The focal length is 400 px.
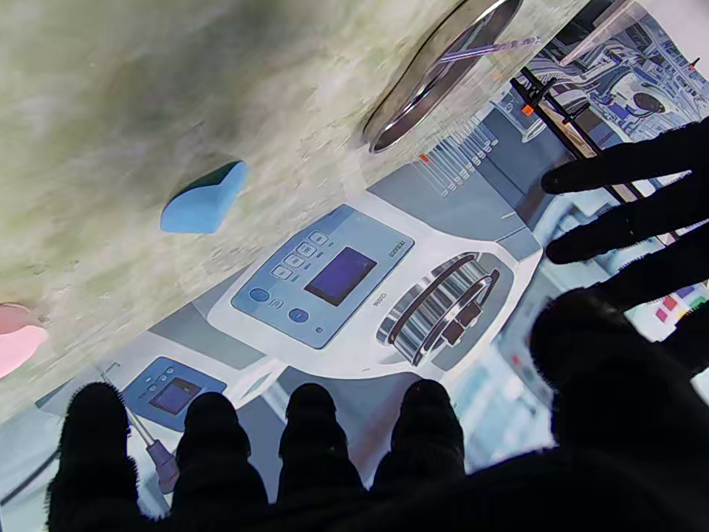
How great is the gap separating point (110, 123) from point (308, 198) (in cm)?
36.6

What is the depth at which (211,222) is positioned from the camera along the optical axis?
0.317 meters

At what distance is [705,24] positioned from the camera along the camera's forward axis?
9.064 feet

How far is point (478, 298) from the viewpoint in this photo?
842mm

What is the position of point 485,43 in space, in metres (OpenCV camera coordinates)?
(0.131, -0.226, 0.426)

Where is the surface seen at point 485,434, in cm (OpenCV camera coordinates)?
(21.5, 28.2, 70.1)

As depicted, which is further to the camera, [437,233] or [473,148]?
[473,148]

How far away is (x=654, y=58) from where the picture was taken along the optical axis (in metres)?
2.389

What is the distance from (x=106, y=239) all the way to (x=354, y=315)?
491 millimetres

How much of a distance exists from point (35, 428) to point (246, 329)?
0.293m

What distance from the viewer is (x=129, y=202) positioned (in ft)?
0.719

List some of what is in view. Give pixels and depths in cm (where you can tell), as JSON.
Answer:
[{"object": "rod", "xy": [488, 51], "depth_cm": 43.3}, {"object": "dish", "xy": [436, 74]}, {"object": "blue paper", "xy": [204, 203], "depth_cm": 28.5}]

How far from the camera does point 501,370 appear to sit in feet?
2.565

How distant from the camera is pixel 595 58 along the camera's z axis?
1.943 meters

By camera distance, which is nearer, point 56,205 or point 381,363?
point 56,205

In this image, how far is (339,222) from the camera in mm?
774

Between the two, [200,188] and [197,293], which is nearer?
[200,188]

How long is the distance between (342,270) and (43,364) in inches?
18.67
